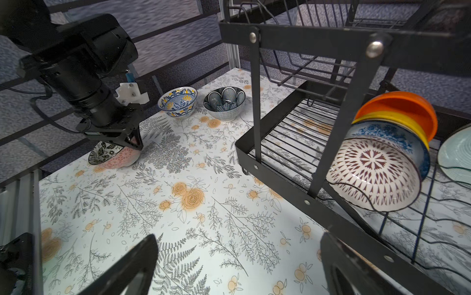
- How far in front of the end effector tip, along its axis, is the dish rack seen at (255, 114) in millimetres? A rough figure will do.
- 150mm.
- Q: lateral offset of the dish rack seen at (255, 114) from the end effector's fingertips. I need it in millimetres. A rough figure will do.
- Right: 22mm.
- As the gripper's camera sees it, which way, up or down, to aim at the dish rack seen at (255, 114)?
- Up.
